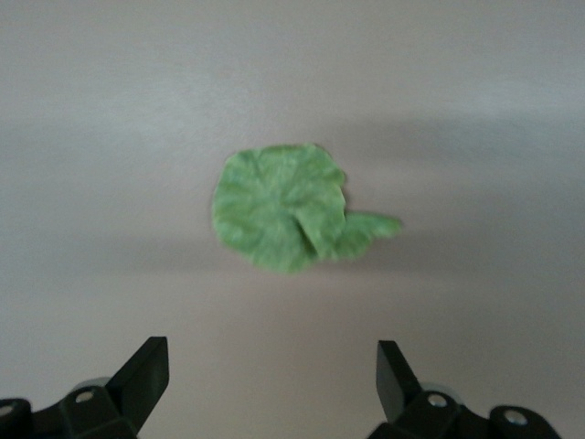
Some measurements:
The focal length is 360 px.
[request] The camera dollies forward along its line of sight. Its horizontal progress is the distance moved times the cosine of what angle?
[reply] 77°
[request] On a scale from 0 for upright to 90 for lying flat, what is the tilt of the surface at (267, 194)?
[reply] 83°
